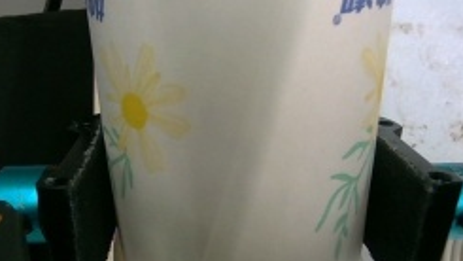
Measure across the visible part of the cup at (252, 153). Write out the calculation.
Actual span: about 5.4 cm
Endpoints: (108, 153), (371, 153)
Apparent span = 371 - 108 = 263 px
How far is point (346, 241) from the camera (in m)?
0.09
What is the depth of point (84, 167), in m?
0.08
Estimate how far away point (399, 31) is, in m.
0.23
